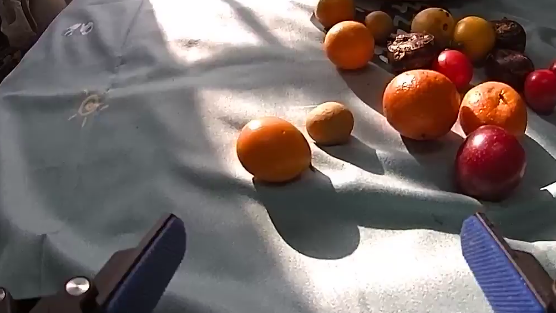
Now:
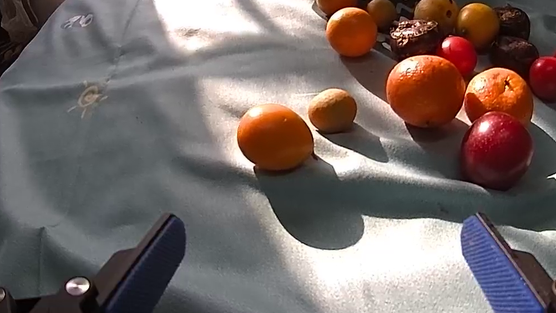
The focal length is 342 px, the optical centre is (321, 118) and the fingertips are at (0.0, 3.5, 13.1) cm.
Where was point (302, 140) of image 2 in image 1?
[300, 152]
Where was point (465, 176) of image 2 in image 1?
[459, 188]
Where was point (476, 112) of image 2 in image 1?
[471, 125]
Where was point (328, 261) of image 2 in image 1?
[325, 270]
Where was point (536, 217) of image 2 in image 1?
[529, 228]
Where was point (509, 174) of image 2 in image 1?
[502, 186]
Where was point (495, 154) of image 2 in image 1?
[488, 166]
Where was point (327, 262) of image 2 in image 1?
[324, 271]
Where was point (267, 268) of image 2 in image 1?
[265, 277]
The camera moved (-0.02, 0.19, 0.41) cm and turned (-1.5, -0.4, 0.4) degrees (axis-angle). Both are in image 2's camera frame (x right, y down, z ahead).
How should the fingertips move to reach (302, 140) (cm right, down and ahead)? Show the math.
Match in image 1: (300, 152)
Lens distortion: small
Without the rotation = (300, 152) rotated by (1.5, 0.4, -0.4) degrees = (303, 143)
Shift in y = 143 - 140 = 3 px, too small to triangulate
Estimated depth ≈ 17.3 cm
Right of the camera = (x - centre x) · depth / focal length = (302 - 321) · 17.3 / 342 = -1.0 cm
Down from the camera = (y - centre y) · depth / focal length = (140 - 118) · 17.3 / 342 = 1.1 cm
Offset = (right, down, depth) - fingertips = (-1.0, 1.1, 17.3) - (0.0, 3.5, 13.1) = (-1.0, -2.4, 4.2) cm
Is that point where the fingertips would close? no
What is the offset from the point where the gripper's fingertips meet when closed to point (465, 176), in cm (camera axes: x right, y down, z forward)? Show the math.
Match in image 1: (459, 188)
Lens distortion: too large to triangulate
Estimated depth ≈ 16.5 cm
Right of the camera ≈ 7.5 cm
Down from the camera ≈ 3.0 cm
Offset = (right, down, depth) - fingertips = (7.5, 3.0, 16.5) - (0.0, 3.5, 13.1) = (7.5, -0.5, 3.4) cm
Is that point where the fingertips would close? no
